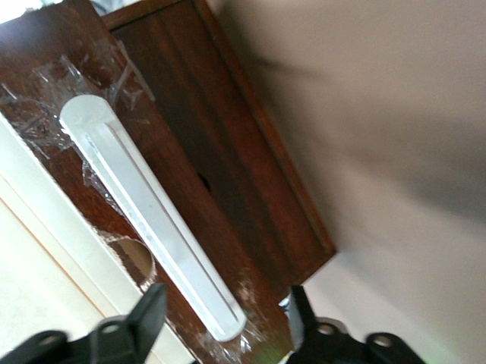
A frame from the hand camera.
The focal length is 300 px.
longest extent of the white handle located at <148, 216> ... 21 centimeters
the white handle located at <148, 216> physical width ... 3 centimeters
